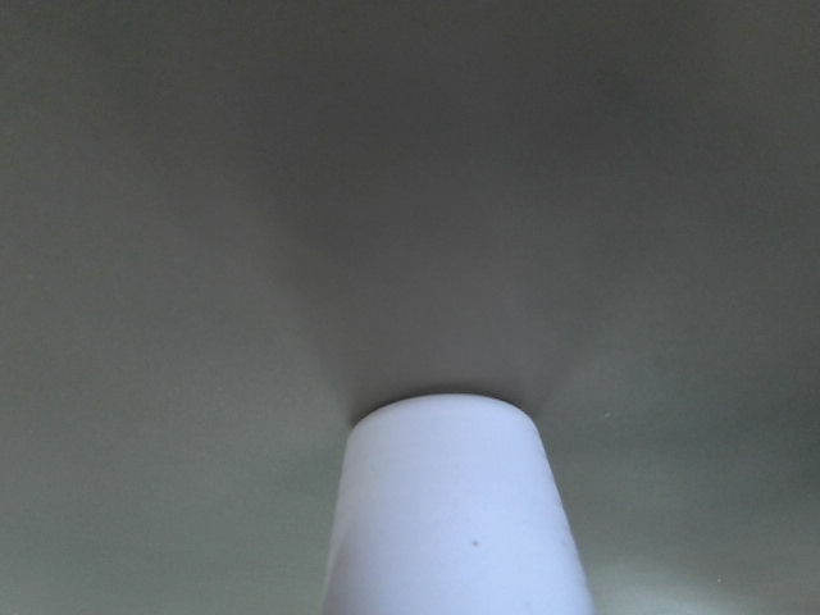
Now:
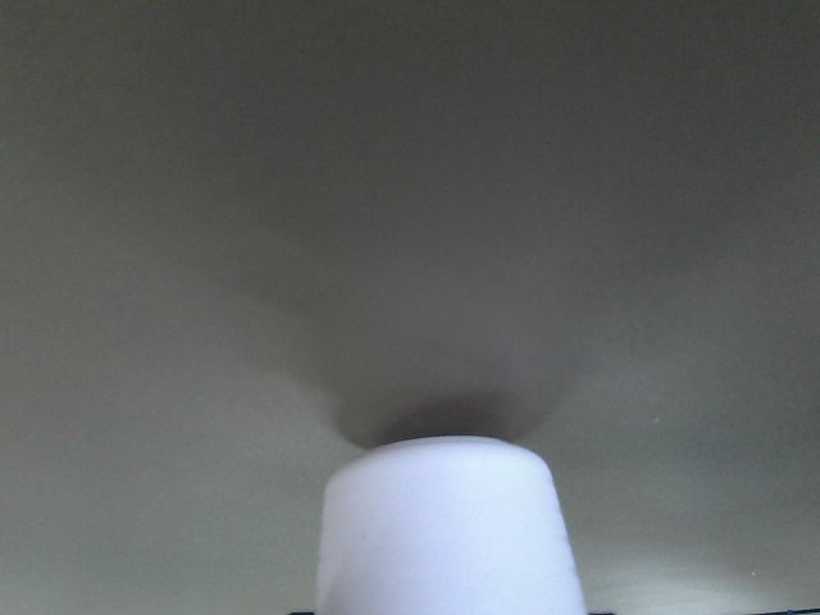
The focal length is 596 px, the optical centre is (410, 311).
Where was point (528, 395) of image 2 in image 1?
[510, 386]
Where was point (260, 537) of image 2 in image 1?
[262, 532]
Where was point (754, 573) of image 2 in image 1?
[718, 579]
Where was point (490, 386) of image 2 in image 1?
[478, 377]
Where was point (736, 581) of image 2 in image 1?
[703, 588]
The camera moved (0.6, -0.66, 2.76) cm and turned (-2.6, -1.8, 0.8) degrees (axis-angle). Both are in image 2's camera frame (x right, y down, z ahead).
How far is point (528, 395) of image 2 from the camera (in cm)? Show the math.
Match in image 1: (510, 386)
Lens distortion: small
Without the rotation = (510, 386) rotated by (2.6, 1.8, -0.8) degrees = (530, 357)
Shift in y = 357 - 395 = -38 px
Pixels from centre = 357 - 311 = 46 px
Depth = (focal length * move down - pixels from centre * move ahead) / shift = (596 * (-0.66) - 46 * 2.76) / (-38) = (-393.36 - 126.96) / (-38) = -520.32 / (-38) = 13.7 cm
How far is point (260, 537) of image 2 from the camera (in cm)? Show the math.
Match in image 1: (262, 532)
Lens distortion: small
Without the rotation = (262, 532) rotated by (2.6, 1.8, -0.8) degrees = (287, 502)
Shift in y = 502 - 537 = -35 px
Pixels from centre = 502 - 311 = 191 px
Depth = (focal length * move down - pixels from centre * move ahead) / shift = (596 * (-0.66) - 191 * 2.76) / (-35) = (-393.36 - 527.16) / (-35) = -920.52 / (-35) = 26.3 cm
